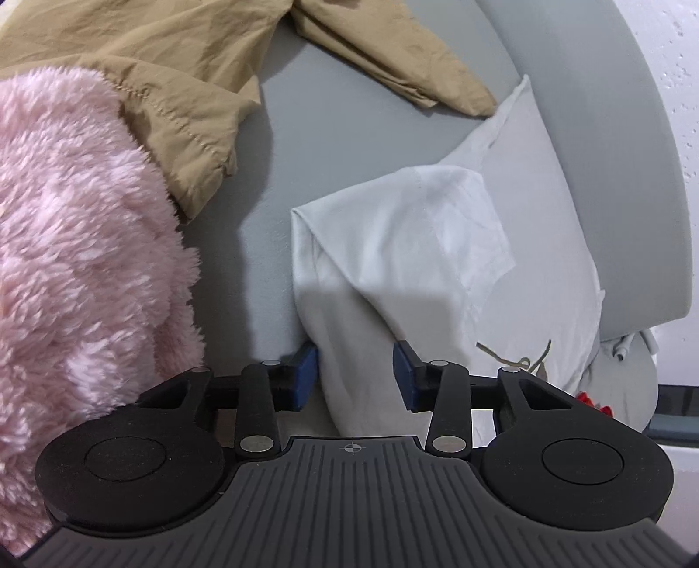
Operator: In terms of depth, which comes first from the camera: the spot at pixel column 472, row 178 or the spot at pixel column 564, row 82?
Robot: The spot at pixel column 472, row 178
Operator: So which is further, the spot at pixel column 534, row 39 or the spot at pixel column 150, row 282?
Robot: The spot at pixel column 534, row 39
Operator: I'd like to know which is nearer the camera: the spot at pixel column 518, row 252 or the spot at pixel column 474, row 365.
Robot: The spot at pixel column 474, row 365
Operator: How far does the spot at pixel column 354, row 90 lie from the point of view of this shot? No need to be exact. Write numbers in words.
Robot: Twenty centimetres
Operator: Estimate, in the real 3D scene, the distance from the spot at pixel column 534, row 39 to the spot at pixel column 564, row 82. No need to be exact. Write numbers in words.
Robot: Nine centimetres
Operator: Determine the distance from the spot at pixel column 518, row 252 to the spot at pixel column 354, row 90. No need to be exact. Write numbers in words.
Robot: Twenty-three centimetres
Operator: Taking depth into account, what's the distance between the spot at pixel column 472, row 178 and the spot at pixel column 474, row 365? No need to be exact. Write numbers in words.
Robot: Fifteen centimetres
